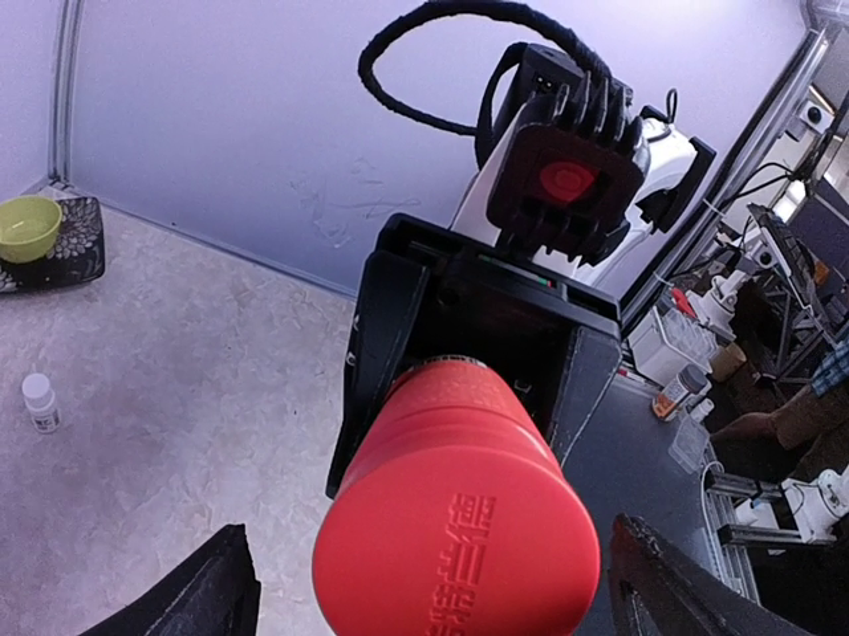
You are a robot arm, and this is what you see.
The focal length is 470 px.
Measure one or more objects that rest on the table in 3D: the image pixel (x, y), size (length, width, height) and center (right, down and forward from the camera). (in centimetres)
- small white bottle: [39, 394]; [3.4, 2.8, 5.9]; [-36.1, 8.5, 33.5] cm

